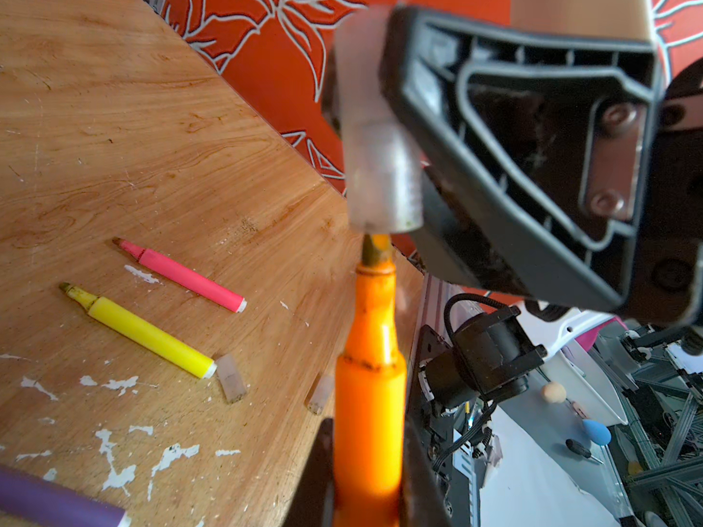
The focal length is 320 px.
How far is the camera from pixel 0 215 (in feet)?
0.809

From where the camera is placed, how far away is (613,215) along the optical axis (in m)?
0.078

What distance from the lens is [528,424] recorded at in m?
0.559

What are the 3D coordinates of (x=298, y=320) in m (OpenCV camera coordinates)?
(-0.059, 0.059, 0.372)

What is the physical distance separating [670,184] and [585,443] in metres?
0.777

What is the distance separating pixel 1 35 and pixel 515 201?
0.520 m

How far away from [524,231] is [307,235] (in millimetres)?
416

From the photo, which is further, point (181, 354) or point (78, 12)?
point (78, 12)

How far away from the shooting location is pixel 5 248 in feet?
0.780

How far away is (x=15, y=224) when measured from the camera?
25.0 cm

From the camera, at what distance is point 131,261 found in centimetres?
29.0

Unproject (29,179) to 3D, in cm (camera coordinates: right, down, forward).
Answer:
(-26.8, -6.6, 27.4)

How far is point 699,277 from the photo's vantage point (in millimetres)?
73

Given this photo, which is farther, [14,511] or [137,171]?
[137,171]

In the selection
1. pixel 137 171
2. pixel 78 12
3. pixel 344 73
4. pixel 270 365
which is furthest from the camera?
pixel 78 12

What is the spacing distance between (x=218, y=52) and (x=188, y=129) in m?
0.302

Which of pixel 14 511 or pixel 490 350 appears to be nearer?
pixel 14 511

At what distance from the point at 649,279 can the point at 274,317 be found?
1.046ft

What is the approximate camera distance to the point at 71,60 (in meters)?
0.373

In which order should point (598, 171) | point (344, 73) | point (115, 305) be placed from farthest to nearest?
point (115, 305) → point (598, 171) → point (344, 73)

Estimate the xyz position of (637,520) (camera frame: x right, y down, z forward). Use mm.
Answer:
(493, 415, 565)

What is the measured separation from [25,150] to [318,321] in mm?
307

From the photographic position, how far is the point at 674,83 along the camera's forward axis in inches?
3.81
